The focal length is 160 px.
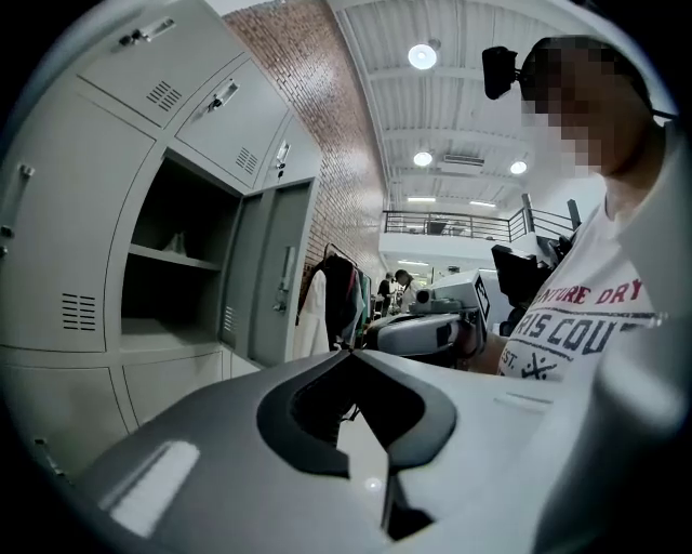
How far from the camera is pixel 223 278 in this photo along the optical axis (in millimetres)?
380

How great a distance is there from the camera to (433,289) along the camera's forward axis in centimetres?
20.9

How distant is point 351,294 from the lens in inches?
53.32

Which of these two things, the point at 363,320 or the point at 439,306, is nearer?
the point at 439,306

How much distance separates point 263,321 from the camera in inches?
12.43

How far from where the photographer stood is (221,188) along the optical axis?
0.349 m

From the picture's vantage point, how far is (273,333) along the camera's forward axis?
0.988ft

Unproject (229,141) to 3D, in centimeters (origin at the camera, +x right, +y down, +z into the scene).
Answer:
(-31.9, -36.8, 31.2)

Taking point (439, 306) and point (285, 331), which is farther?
point (285, 331)

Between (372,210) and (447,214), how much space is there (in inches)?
137.89

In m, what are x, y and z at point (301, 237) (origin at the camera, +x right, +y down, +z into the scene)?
(-0.087, -0.073, 0.304)

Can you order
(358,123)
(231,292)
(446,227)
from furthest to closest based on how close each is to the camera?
(446,227) > (358,123) > (231,292)

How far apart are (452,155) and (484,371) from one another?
21.489 ft

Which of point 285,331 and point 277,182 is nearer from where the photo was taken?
point 285,331

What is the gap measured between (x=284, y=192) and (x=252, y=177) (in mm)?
192

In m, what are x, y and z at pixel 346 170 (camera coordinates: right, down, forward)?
(0.003, -1.611, 2.248)

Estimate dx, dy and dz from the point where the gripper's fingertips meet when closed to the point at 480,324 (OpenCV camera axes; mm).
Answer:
(142, 1, 39)

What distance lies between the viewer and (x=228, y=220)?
1.334 feet

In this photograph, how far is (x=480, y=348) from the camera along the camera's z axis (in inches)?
5.78

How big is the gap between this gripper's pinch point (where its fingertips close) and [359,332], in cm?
200.4

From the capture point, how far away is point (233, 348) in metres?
0.337

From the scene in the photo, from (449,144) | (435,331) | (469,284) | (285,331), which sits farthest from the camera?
(449,144)

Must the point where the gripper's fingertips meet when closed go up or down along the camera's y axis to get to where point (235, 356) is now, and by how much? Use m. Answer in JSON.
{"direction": "down", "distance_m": 0.192}

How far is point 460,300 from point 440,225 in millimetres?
6650

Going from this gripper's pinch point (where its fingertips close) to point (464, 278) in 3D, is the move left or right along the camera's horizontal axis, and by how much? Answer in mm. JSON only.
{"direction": "right", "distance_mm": 140}

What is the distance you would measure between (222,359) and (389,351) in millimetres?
490

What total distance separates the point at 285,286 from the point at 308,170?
0.645 metres
